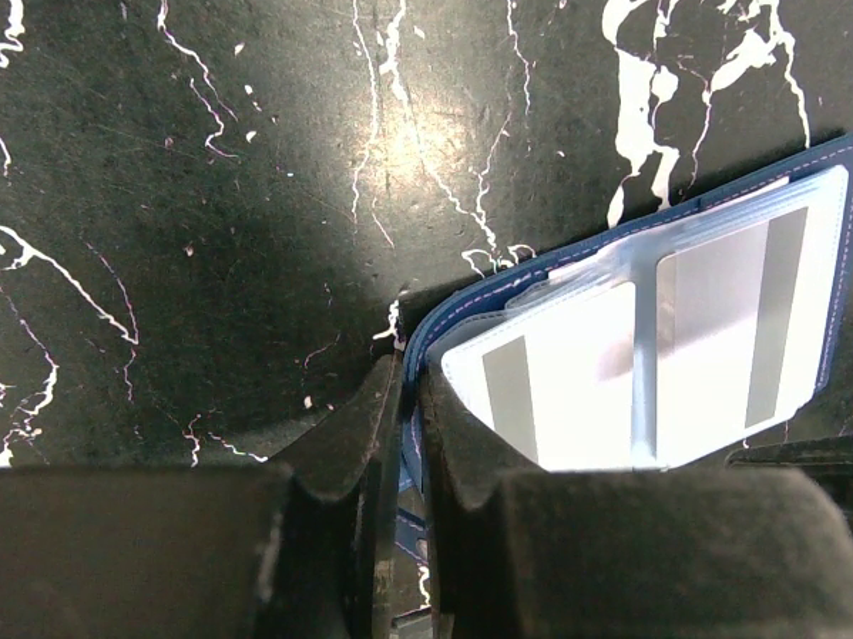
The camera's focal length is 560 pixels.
how far is the card holder at (x=799, y=369) away from the gripper tips
Roughly is fine.
Answer:
0.14 meters
